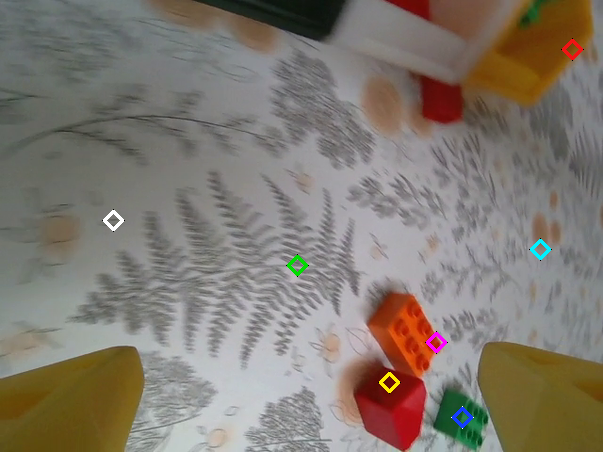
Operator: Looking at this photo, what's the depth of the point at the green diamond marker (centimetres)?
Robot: 21.2 cm.
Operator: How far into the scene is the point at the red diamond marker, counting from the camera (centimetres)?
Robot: 30.1 cm.
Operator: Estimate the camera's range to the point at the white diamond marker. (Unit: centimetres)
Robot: 15.8 cm.
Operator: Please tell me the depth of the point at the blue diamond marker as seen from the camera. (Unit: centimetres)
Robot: 26.7 cm.
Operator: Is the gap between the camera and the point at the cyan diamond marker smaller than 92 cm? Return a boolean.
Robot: True
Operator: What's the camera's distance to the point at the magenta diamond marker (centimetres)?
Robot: 24.5 cm.
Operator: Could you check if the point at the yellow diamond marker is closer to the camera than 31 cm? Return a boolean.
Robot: True
